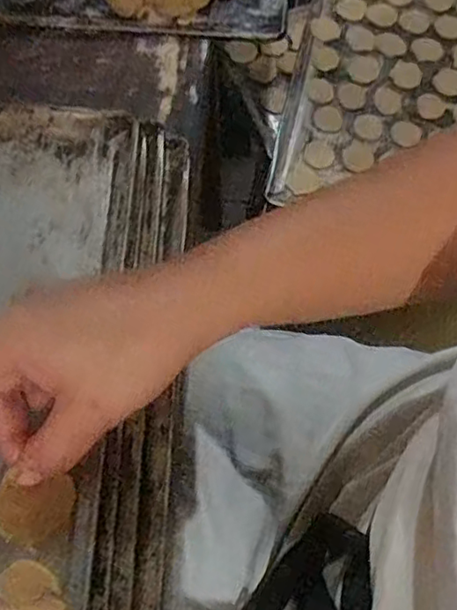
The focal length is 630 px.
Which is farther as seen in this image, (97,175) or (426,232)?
(97,175)

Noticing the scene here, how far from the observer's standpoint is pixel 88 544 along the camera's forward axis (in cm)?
29.4

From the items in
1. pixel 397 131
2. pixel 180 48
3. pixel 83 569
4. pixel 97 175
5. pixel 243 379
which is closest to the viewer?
pixel 83 569

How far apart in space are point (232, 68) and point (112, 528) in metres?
0.471

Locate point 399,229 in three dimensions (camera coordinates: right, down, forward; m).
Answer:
(0.082, -0.036, 0.302)

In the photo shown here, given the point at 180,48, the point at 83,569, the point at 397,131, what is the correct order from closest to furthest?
1. the point at 83,569
2. the point at 180,48
3. the point at 397,131

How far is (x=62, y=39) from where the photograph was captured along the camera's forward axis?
44.3 cm

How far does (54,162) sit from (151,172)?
58 mm

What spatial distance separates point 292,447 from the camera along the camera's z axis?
1.504 feet

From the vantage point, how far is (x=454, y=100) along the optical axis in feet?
2.119

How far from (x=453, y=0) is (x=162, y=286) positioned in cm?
61.0

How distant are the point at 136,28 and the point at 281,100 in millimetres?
241

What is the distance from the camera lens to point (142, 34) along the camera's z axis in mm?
442

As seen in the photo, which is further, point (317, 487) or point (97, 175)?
point (317, 487)

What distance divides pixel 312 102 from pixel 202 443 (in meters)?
0.356

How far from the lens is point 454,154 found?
0.991 ft

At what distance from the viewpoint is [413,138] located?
0.626 m

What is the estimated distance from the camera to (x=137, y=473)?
311 millimetres

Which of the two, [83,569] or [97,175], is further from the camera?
[97,175]

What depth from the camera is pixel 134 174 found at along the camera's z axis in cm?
37.1

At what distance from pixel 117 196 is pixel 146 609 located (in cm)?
21.5

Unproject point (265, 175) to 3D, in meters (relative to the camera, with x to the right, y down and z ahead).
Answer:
(0.035, -0.122, 0.597)

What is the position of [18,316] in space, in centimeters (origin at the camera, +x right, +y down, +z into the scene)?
(-8.1, 0.5, 24.8)
